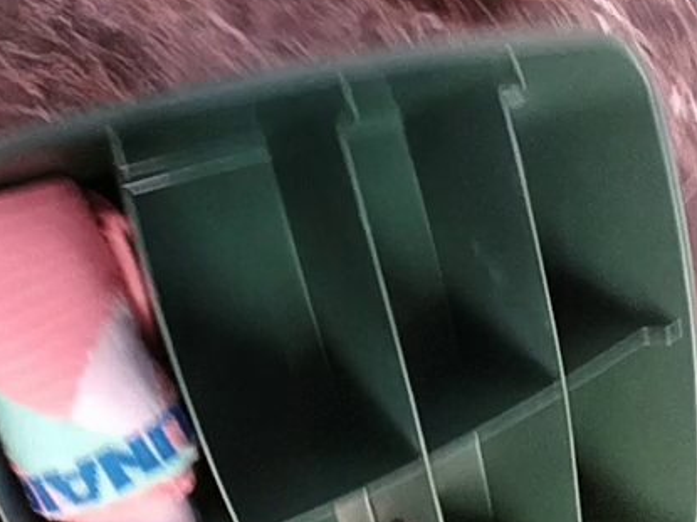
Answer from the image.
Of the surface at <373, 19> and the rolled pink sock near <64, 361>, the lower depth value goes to the rolled pink sock near <64, 361>.
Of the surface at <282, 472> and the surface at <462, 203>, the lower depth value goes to the surface at <282, 472>.
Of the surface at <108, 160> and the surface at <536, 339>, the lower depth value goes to the surface at <108, 160>.
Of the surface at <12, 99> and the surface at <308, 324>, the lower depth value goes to the surface at <12, 99>.
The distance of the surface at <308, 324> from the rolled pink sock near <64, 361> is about 106 millimetres.
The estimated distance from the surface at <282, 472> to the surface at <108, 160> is 112 millimetres.
